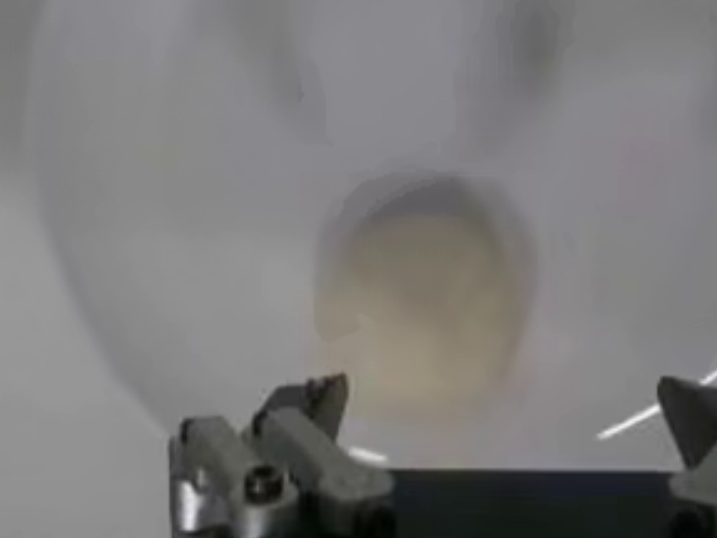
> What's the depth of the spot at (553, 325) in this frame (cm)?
35.7cm, roughly.
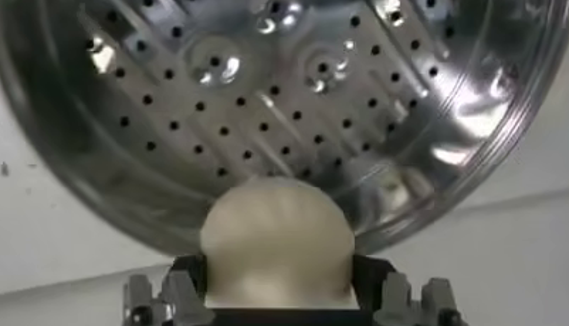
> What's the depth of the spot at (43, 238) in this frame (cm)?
50.0cm, roughly.
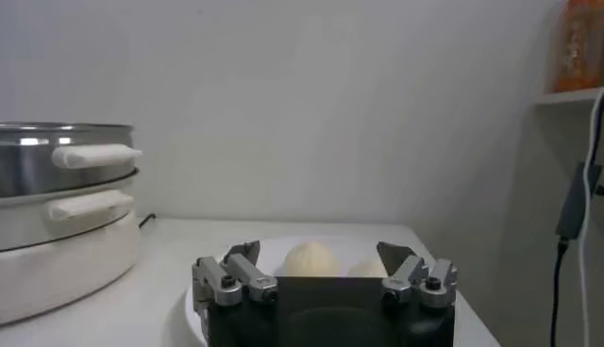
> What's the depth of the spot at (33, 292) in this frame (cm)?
34.1cm, roughly.
